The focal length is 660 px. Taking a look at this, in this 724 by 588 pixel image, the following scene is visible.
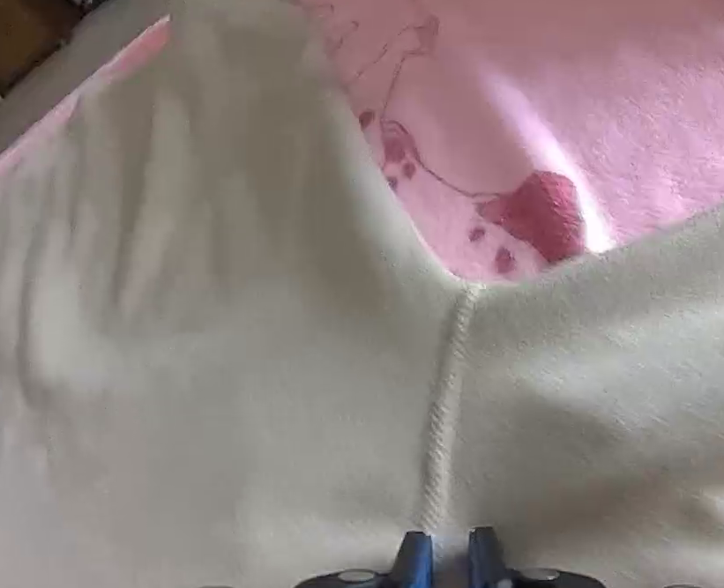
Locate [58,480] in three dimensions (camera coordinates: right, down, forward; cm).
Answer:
(-12.8, 7.1, 24.4)

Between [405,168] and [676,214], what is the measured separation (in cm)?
10.1

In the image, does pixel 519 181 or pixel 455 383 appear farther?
pixel 519 181

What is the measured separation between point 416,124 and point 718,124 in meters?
0.11

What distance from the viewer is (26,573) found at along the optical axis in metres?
0.23

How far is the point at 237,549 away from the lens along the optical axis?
0.18 meters

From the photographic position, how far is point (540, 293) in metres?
0.18

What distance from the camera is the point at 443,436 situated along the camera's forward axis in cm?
16.8

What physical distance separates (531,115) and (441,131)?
0.115 ft

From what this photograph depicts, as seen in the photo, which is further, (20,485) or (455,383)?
(20,485)

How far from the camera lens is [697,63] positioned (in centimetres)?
20.5

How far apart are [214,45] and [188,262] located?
0.15 metres

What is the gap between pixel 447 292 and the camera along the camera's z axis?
0.19 metres

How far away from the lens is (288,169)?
0.27 meters

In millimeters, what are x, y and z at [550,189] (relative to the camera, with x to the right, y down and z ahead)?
(59, -35, 203)

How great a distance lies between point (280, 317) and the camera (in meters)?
0.23

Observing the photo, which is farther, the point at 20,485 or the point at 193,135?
the point at 193,135
